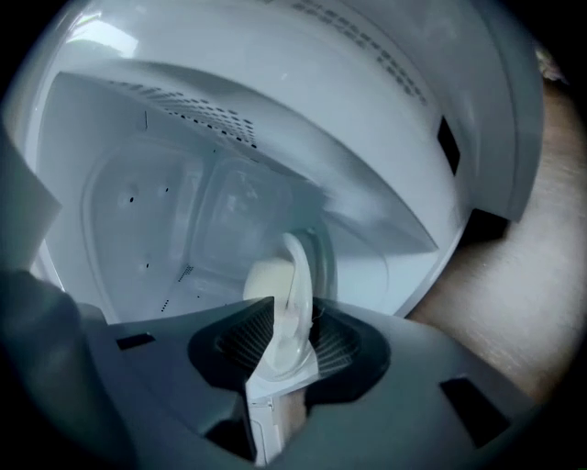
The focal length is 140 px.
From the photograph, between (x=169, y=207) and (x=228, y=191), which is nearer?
(x=169, y=207)

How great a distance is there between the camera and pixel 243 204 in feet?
0.915

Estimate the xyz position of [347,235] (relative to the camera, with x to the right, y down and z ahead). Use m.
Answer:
(0.048, 0.002, 0.118)

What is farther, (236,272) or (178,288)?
(236,272)

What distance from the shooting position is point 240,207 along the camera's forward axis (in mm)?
280

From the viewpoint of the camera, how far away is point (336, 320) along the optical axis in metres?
0.067

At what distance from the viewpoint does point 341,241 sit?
0.123 meters

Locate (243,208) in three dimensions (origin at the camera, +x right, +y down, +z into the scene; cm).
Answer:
(-10.6, -5.2, 28.4)

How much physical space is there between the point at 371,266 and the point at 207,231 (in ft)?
1.034

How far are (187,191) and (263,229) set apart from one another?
0.574ft

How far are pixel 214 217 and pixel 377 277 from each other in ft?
0.995

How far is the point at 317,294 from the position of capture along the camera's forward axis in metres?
0.115

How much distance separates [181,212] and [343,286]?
267 millimetres

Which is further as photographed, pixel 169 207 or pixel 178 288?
pixel 178 288

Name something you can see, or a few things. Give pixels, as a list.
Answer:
- bun [264, 280]

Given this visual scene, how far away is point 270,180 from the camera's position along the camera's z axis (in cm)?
26.5

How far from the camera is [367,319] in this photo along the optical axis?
0.199ft

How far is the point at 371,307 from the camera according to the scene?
0.253 feet
